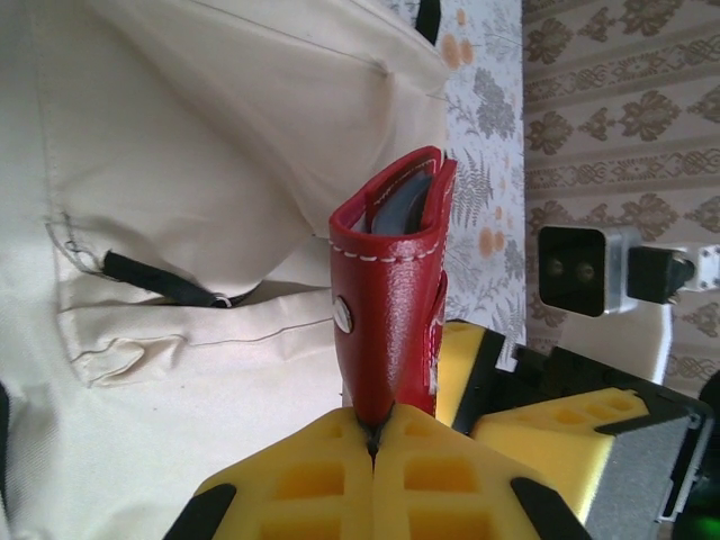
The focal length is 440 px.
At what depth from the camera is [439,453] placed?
7.1 cm

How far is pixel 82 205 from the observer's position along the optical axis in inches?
6.86

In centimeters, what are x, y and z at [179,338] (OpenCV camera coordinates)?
(-8.1, 3.0, 19.2)

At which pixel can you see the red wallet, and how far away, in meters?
[387, 297], 0.072 meters

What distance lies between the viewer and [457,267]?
53.4 centimetres

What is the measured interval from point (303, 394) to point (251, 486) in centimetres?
22.2

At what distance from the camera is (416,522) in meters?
0.057

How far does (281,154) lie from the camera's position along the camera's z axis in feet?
0.773

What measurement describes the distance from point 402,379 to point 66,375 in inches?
6.54

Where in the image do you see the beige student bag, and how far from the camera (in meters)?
(204,158), 0.205 meters

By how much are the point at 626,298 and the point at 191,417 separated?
217mm

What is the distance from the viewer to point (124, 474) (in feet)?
0.713

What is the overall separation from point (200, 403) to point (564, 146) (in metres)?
0.660

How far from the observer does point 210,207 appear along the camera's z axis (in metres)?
0.206

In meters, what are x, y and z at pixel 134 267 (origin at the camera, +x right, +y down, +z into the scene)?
(-0.092, -0.001, 0.175)

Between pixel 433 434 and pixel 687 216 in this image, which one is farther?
pixel 687 216

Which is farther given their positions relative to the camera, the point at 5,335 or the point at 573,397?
the point at 5,335

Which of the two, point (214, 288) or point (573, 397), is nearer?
point (573, 397)

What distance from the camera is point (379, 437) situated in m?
0.077
